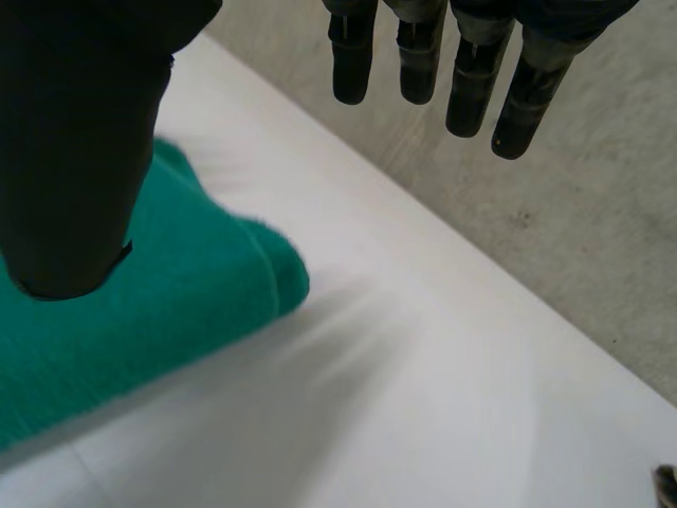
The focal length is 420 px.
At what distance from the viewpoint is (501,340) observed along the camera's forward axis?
0.410 meters

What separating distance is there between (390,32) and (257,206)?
0.400 meters

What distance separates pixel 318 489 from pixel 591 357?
0.441 metres

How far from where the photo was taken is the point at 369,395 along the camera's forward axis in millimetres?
260

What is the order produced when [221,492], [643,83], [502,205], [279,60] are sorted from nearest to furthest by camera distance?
[221,492] → [643,83] → [502,205] → [279,60]

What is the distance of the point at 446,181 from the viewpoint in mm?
611

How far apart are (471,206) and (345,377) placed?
0.413 meters

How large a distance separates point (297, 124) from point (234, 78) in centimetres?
13.1

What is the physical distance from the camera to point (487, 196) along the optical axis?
1.922ft

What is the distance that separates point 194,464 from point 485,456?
0.187 m

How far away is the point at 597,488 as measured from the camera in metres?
0.301

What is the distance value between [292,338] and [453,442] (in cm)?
12.2

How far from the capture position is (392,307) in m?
0.351

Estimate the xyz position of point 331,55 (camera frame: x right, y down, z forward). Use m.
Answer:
(-0.005, -0.312, 0.665)

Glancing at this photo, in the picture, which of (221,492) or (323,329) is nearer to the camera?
(221,492)

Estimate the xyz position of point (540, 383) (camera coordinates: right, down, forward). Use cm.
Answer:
(18.8, 12.2, 38.0)

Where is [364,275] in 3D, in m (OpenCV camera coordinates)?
(0.026, 0.022, 0.369)

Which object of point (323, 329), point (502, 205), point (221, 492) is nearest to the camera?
point (221, 492)

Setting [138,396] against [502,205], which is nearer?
[138,396]

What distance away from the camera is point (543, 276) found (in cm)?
56.8

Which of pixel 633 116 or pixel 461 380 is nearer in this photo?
pixel 461 380

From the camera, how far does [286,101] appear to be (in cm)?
70.7

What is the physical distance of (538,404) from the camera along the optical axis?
0.349 m
